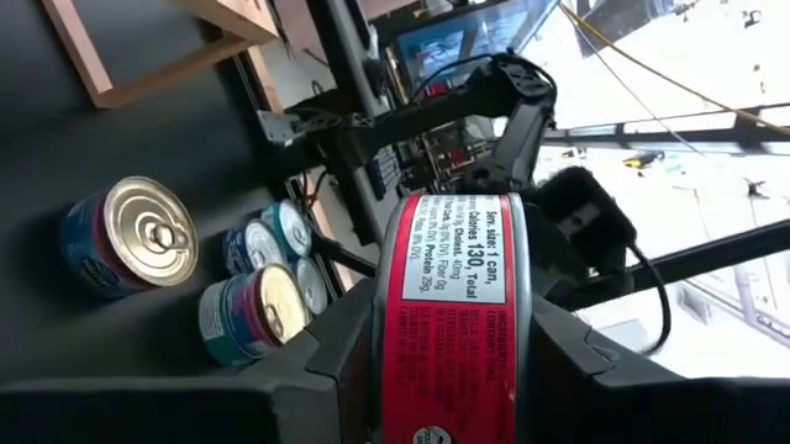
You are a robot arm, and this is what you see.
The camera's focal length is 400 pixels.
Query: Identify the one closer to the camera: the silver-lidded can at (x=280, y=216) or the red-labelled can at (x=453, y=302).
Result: red-labelled can
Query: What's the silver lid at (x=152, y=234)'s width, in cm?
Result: 8.4
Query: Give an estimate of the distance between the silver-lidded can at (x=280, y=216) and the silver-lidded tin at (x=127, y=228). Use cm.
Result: 26.8
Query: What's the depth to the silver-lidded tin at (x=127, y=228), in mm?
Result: 277
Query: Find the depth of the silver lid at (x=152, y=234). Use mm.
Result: 299
